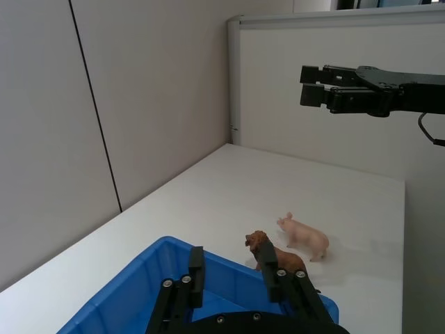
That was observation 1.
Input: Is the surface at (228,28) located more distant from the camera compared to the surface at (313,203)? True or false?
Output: True
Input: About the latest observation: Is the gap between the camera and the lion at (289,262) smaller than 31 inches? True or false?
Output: True
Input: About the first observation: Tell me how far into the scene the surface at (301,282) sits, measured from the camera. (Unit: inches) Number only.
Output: 5.9
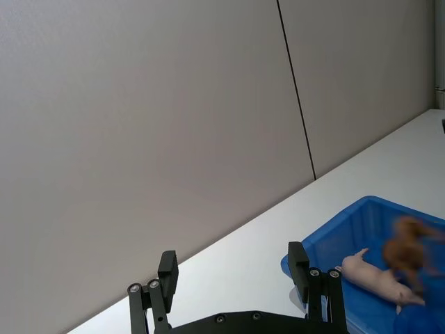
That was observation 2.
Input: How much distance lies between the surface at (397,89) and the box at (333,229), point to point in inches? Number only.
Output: 18.8
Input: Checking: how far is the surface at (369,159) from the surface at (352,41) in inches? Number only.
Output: 9.9
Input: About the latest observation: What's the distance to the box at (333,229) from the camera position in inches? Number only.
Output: 14.0
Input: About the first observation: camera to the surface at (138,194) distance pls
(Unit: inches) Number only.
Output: 23.0
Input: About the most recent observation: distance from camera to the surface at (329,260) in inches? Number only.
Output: 14.3
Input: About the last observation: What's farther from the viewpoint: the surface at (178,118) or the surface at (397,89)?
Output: surface at (397,89)
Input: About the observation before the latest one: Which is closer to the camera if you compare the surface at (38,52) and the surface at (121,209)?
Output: surface at (38,52)
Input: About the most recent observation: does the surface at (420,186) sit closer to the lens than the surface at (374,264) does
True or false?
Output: False
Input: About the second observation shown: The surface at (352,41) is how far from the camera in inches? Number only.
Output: 21.9
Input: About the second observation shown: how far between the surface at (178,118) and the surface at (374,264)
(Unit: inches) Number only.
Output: 13.9
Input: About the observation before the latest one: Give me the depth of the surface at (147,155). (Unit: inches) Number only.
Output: 23.0
